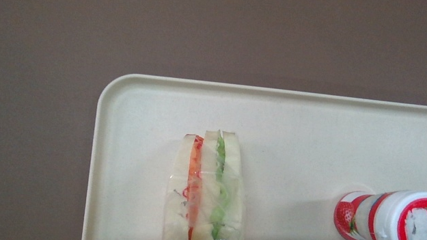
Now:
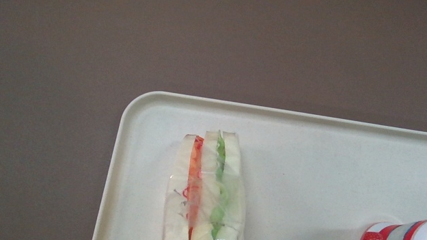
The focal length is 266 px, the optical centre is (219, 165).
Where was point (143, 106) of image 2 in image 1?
[119, 90]
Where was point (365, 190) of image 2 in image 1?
[340, 162]
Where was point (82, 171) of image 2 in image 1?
[64, 161]
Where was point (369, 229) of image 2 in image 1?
[343, 199]
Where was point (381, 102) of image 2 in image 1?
[358, 73]
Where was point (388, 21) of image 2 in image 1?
out of view
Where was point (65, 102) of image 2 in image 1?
[36, 89]
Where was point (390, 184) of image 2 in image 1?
[363, 155]
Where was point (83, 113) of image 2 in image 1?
[57, 100]
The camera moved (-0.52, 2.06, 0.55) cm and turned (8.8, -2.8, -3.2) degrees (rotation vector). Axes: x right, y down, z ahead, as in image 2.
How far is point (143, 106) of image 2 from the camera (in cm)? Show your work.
Same point in image 1: (119, 90)
Lens distortion: small
With the camera's turn undone = (119, 90) rotated by (-8.8, 2.8, 3.2) degrees = (139, 129)
Shift in y = 129 - 106 = 23 px
Pixels from centre = 129 - 165 = -36 px
Depth = (focal length * move down - pixels from centre * move ahead) / shift = (266 * 2.06 - (-36) * 0.55) / 23 = (547.96 - (-19.8)) / 23 = 567.76 / 23 = 24.7 cm
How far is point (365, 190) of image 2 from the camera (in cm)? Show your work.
Same point in image 1: (340, 162)
Lens distortion: small
With the camera's turn undone = (340, 162) rotated by (-8.8, 2.8, 3.2) degrees = (356, 211)
Shift in y = 211 - 190 = 21 px
Pixels from centre = 211 - 165 = 46 px
Depth = (focal length * move down - pixels from centre * move ahead) / shift = (266 * 2.06 - 46 * 0.55) / 21 = (547.96 - 25.3) / 21 = 522.66 / 21 = 24.9 cm
